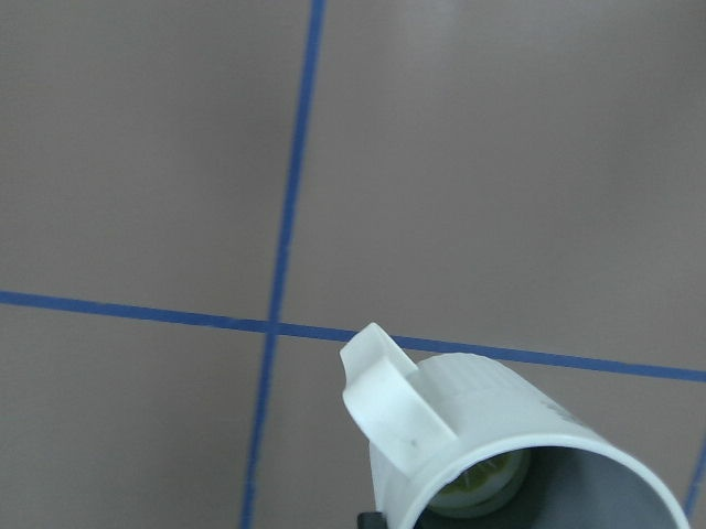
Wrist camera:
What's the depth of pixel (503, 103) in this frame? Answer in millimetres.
389 millimetres
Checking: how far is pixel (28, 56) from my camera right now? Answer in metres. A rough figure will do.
0.37 metres
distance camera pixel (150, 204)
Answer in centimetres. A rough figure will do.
39 centimetres
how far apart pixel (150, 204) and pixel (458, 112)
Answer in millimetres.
243 millimetres
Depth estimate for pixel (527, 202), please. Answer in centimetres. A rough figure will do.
40 centimetres
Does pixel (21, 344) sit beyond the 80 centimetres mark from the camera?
nope
